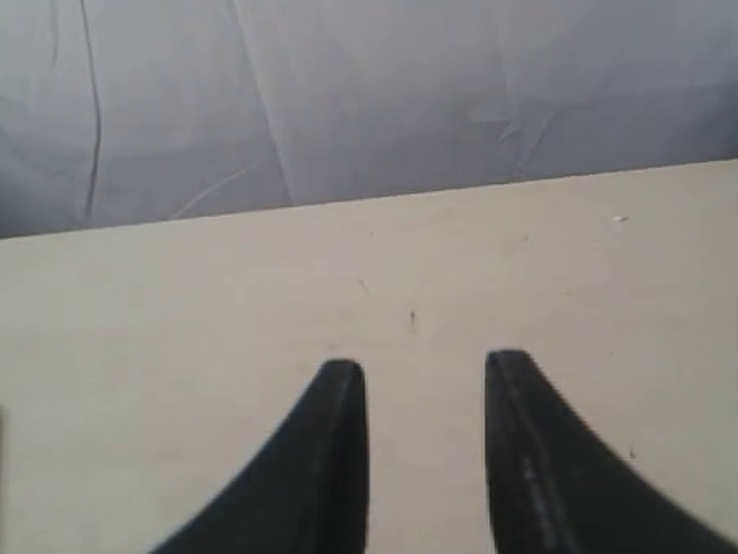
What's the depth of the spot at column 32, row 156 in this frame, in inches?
That's 35.7 inches.
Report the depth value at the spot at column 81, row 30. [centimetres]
The depth is 80.8 centimetres.
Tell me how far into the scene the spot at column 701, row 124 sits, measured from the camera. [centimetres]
Approximately 77.4 centimetres.
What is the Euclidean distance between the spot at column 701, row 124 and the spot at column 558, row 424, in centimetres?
Roughly 76.4 centimetres.
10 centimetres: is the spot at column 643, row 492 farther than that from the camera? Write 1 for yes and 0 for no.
0
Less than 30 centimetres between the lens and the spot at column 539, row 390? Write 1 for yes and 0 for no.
1
